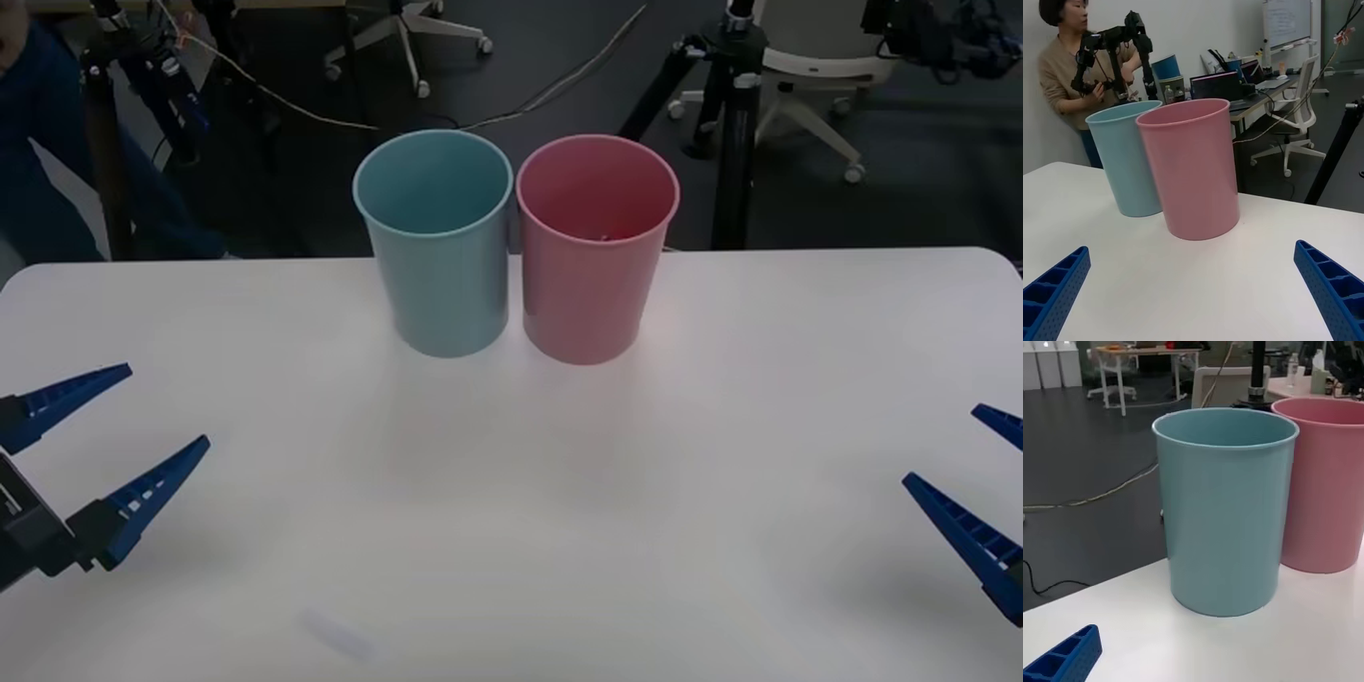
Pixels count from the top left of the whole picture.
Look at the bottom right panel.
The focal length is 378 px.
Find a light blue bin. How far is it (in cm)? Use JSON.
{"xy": [1223, 505], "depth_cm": 38.8}
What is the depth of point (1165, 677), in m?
0.387
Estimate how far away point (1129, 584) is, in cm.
52.0
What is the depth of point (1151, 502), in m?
2.622
